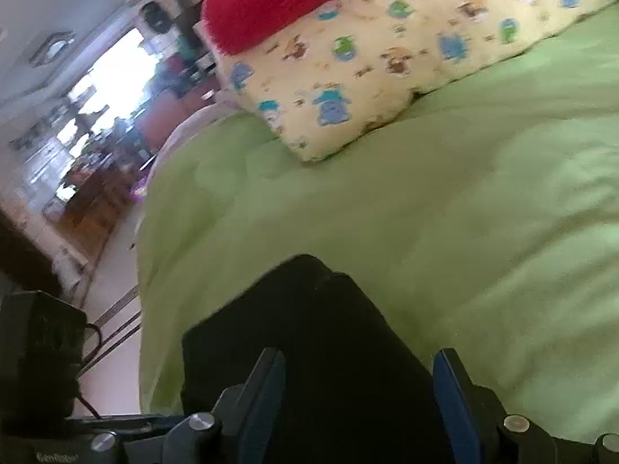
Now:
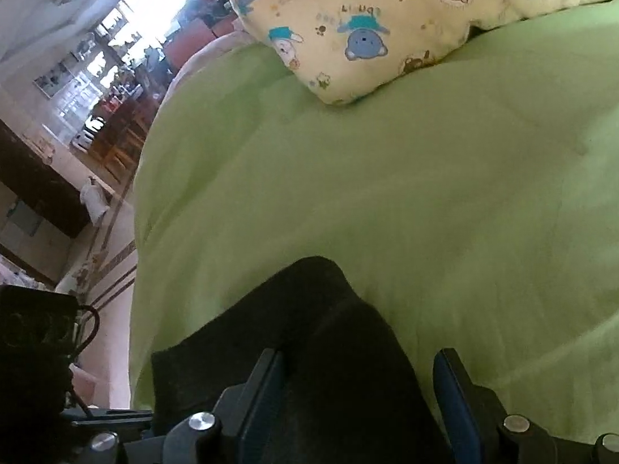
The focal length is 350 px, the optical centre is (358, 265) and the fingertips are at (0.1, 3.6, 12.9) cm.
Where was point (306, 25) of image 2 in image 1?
[288, 98]
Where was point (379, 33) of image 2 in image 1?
[343, 103]
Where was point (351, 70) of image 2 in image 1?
[322, 133]
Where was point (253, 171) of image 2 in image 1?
[248, 217]
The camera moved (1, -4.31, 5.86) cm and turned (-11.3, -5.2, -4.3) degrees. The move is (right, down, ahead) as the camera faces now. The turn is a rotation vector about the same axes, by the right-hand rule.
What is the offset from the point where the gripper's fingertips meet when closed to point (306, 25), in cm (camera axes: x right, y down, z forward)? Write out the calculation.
Same point in image 1: (288, 98)
Lens distortion: noticeable, but triangulation still works here
Corrected for the turn = (288, 98) rotated by (11.3, 5.2, 4.3) degrees = (331, 2)
Disparity in x = 331 − 306 = 25 px
Pixels from centre = 331 − 358 = -27 px
Depth = (focal length × move right − pixels from centre × move ahead) / disparity = (350 × 1 − (-27) × 5.86) / 25 = (350 − (-158.22)) / 25 = 508.22 / 25 = 20.3 cm
Right of the camera ≈ -3.7 cm
Down from the camera ≈ -17.0 cm
Offset = (right, down, depth) − fingertips = (-3.7, -17.0, 20.3) − (0.1, 3.6, 12.9) = (-3.8, -20.6, 7.4) cm
Would the fingertips close on that exact spot? no
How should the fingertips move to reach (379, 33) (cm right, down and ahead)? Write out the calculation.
Same point in image 1: (343, 103)
Lens distortion: too large to triangulate
Depth ≈ 19.5 cm
Right of the camera ≈ 1.4 cm
Down from the camera ≈ -15.5 cm
Offset = (right, down, depth) − fingertips = (1.4, -15.5, 19.5) − (0.1, 3.6, 12.9) = (1.3, -19.1, 6.6) cm
Would the fingertips close on that exact spot? no
